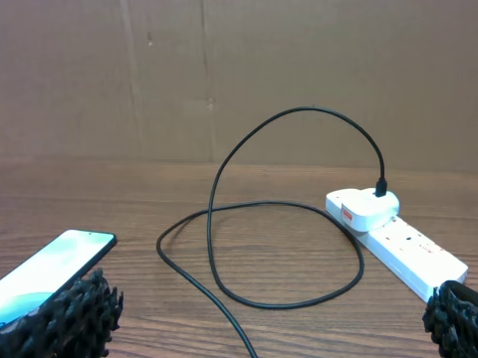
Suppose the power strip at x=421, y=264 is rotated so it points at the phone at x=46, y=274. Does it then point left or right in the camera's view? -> left
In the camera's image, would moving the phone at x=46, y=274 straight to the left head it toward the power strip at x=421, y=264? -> no
